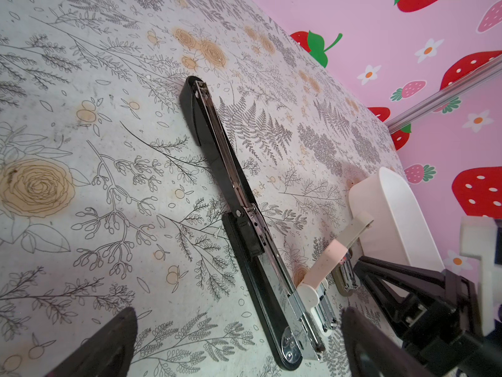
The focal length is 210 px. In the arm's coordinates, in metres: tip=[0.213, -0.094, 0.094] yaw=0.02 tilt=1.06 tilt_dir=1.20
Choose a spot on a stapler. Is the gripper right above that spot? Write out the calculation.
Stapler: pixel (296, 314)
Spot straight below the gripper: (171, 318)
Gap right in the picture ≈ 0.100 m
Gap up in the picture ≈ 0.001 m
Picture right, in the arm's axes = (cos(yaw), sin(yaw)) = (cos(0.02), sin(0.02)) = (1.000, 0.020)
Picture up, in the arm's axes = (-sin(yaw), cos(yaw)) = (-0.020, 1.000)
Move = gap right × picture right + gap up × picture up = 0.100 × (1.000, 0.020) + 0.001 × (-0.020, 1.000) = (0.100, 0.003) m
New position = tip + move = (0.213, -0.094) + (0.100, 0.003) = (0.313, -0.091) m
Distance to move = √(0.100² + 0.003²) = 0.100 m
Lined up (within 0.02 m)? 0.100 ≥ 0.02, so no
